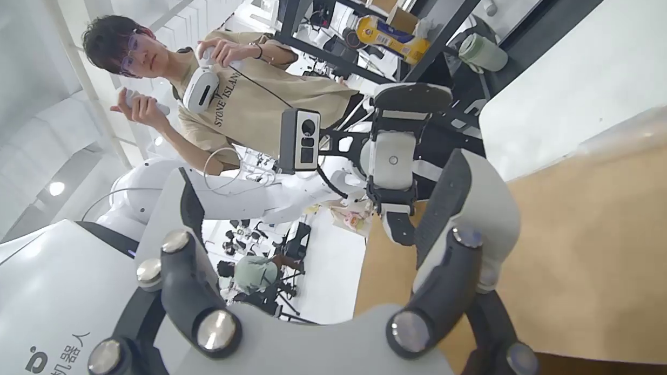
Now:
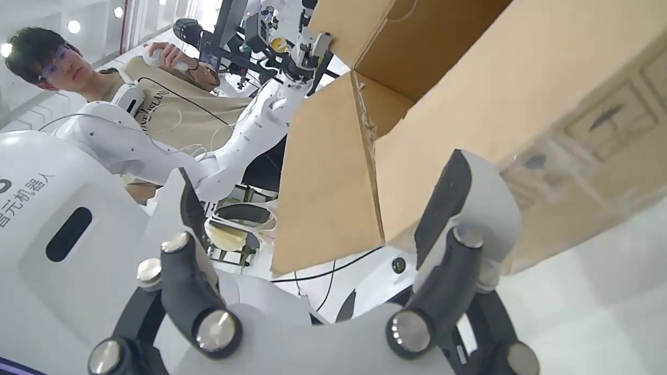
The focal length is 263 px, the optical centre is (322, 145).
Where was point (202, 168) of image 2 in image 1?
[269, 192]
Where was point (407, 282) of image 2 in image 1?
hidden
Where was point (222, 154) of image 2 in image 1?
[290, 180]
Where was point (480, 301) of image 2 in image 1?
on the gripper
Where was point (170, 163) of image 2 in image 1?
[234, 200]
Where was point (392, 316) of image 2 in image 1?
on the gripper
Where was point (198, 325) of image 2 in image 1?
on the gripper
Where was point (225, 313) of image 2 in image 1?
on the gripper
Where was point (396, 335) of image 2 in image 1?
on the gripper
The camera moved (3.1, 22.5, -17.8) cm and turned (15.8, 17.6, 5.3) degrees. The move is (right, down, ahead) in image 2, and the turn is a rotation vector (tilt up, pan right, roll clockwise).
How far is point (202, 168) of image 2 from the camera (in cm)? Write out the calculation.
Same point in image 1: (269, 192)
Lens distortion: small
With the camera's turn undone = (269, 192) rotated by (-15.8, -17.6, -5.3) degrees = (174, 296)
Parallax in y = 296 - 168 = 128 px
Pixels from centre = 296 - 145 = 151 px
Depth = (focal length * move down - pixels from centre * move ahead) / parallax = (263 * 22.5 - 151 * (-17.8)) / 128 = (5917.5 - (-2687.8)) / 128 = 8605.3 / 128 = 67.2 cm
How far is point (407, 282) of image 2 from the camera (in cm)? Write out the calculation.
Same point in image 1: hidden, so can't triangulate
Estimated depth ≈ 72.9 cm
